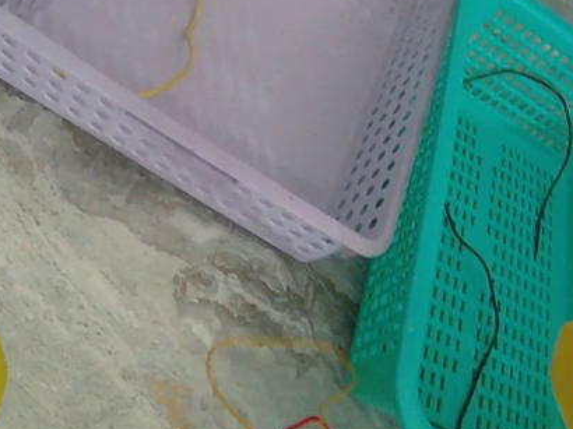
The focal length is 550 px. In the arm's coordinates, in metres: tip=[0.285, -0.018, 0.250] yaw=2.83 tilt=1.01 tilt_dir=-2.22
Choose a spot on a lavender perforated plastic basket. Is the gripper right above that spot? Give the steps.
Lavender perforated plastic basket: at (291, 129)
Where the gripper would land: (68, 403)
Offset right in the picture ≈ 0.128 m
Offset up in the picture ≈ 0.188 m
Picture right, in the arm's axes = (cos(yaw), sin(yaw)) = (cos(2.83), sin(2.83)) = (-0.952, 0.307)
Picture up, in the arm's axes = (-sin(yaw), cos(yaw)) = (-0.307, -0.952)
Move = offset right * picture right + offset up * picture up = 0.128 * (-0.952, 0.307) + 0.188 * (-0.307, -0.952) = (-0.180, -0.140) m
Goal = tip + move = (0.285, -0.018) + (-0.180, -0.140) = (0.105, -0.158) m
Length of the move = sqrt((-0.180)^2 + (-0.140)^2) = 0.228 m
Lined up (within 0.02 m)? 0.228 >= 0.02, so no
